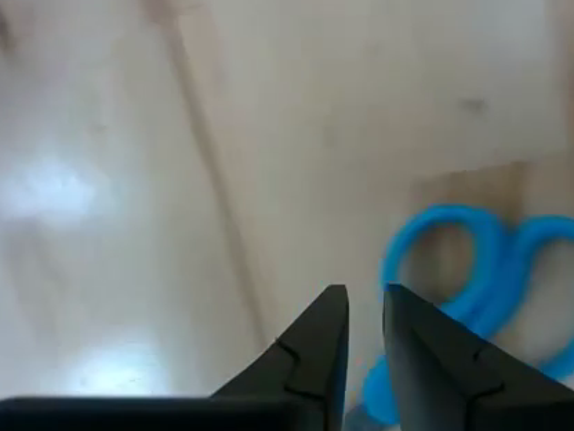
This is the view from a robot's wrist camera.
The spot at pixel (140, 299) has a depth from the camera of 6.7 inches.
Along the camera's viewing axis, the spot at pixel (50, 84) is 6.6 inches out.
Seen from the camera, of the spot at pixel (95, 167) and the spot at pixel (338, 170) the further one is the spot at pixel (95, 167).
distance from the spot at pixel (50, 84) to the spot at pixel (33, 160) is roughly 1.2 inches
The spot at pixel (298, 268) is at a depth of 5.6 inches.
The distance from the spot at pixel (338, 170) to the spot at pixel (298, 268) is 1.3 inches.
